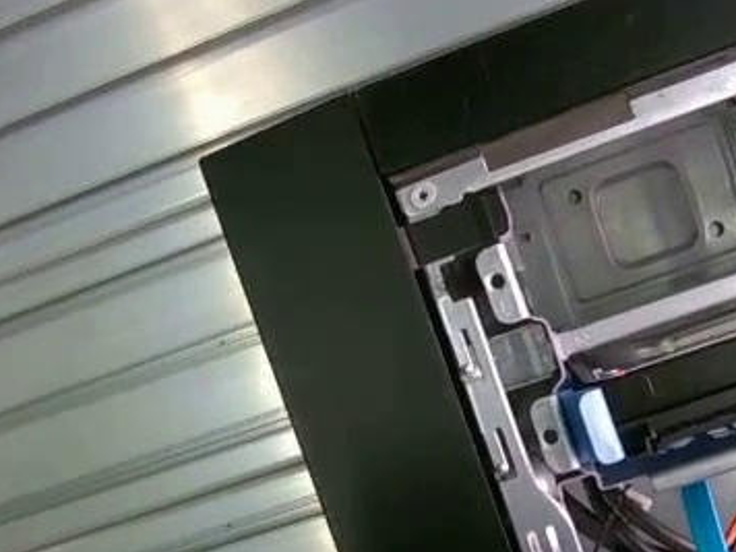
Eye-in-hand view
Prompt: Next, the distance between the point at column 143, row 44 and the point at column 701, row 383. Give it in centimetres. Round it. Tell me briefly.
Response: About 28 cm.

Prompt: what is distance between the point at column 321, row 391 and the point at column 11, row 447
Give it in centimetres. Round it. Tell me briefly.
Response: It's about 26 cm.

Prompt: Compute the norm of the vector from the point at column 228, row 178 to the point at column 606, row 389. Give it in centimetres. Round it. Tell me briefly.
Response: Just about 9 cm.

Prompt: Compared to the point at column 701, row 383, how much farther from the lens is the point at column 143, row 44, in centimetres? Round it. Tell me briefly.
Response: It's 19 cm farther away.

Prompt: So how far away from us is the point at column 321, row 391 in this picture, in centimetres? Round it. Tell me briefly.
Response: Estimated at 17 cm.

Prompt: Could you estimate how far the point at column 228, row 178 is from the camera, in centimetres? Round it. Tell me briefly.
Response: 17 cm.

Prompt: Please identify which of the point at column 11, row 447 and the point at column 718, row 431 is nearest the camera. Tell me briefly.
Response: Looks like the point at column 718, row 431.

